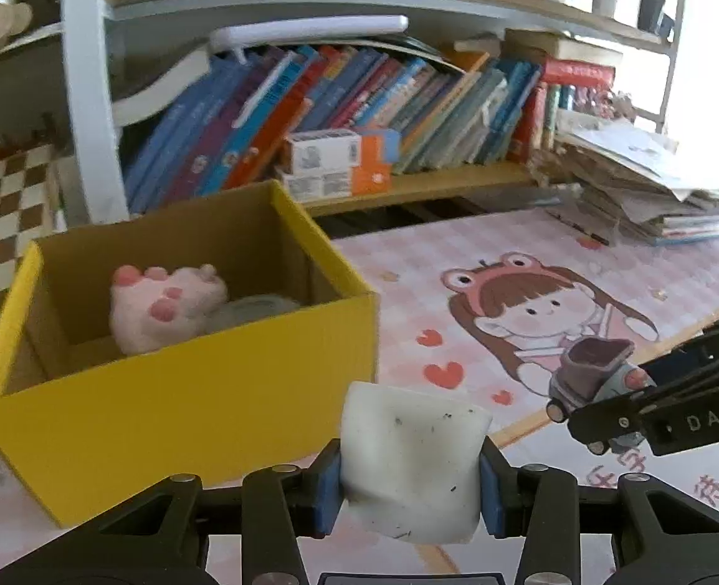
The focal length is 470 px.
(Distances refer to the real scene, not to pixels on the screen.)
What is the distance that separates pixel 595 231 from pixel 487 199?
0.239m

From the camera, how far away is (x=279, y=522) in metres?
0.076

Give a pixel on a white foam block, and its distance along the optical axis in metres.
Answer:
(412, 466), 0.128 metres

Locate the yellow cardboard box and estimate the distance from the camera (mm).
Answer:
[182,404], 235 mm

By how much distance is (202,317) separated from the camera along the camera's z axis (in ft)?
1.188

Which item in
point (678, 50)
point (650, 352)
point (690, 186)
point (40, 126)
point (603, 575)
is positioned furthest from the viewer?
point (678, 50)

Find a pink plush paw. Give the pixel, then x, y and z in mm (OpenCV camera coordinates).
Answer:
(163, 304), at (-149, 7, 330)

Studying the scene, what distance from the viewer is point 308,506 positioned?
9.5cm

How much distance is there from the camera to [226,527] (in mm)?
88

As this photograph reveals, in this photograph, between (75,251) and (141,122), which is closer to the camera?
(75,251)

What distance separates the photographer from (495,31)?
0.751m

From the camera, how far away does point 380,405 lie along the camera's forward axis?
14.5 cm

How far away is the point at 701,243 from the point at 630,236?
163 mm

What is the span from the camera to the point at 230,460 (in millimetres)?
272

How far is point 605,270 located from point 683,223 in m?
0.218

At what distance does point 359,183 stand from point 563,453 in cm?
41.5

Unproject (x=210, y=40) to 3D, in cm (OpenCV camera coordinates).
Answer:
(-16.0, -26.2, 41.6)

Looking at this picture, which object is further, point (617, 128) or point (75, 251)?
point (617, 128)

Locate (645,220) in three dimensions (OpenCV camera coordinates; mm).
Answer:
(432, -120, 610)

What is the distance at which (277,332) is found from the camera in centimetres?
24.0

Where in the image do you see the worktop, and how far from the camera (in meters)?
[630, 254], 0.573 meters
